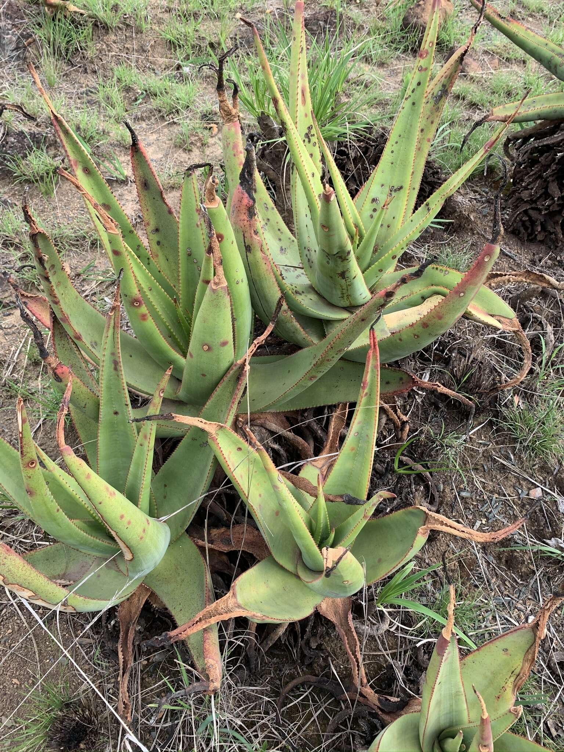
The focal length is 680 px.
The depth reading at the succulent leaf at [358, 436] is 86.5 centimeters.
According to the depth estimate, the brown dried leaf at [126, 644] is 91.5 centimeters from the camera.
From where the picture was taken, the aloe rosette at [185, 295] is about 104.1 centimeters away.
